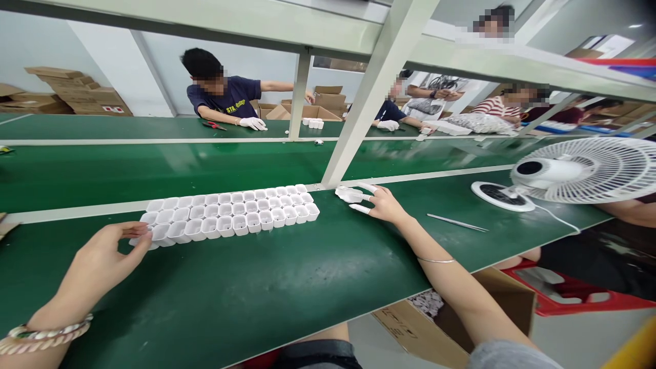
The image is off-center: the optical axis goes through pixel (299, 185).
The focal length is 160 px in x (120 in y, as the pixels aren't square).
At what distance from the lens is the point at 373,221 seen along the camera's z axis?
43.6 cm

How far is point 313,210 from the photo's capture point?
403 mm

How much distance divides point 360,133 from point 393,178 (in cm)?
29.7

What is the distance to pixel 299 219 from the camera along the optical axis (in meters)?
0.404

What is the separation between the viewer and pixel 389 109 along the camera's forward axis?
135.5cm

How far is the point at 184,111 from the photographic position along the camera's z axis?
2.732 m

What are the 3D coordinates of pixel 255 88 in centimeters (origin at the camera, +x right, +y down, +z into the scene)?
(-28.4, -82.3, 104.4)

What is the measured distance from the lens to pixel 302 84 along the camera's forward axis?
1.972ft

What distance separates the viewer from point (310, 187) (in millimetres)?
524

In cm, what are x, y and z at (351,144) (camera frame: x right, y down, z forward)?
(11.8, -12.6, 37.4)

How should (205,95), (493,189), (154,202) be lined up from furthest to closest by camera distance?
1. (205,95)
2. (493,189)
3. (154,202)

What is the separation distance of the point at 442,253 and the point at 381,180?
0.945ft

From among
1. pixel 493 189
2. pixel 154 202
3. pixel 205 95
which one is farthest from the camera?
pixel 205 95

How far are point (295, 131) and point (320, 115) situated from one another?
3.300ft

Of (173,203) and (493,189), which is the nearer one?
(173,203)

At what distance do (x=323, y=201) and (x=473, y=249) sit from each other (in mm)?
400

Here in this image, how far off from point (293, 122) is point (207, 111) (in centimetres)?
53.3

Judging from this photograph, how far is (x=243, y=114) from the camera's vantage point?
3.631 feet

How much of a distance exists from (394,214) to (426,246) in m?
0.099

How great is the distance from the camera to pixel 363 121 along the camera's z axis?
1.080ft

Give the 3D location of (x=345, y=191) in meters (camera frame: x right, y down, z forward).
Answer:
(0.131, 0.022, 0.466)

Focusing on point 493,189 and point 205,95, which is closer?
point 493,189
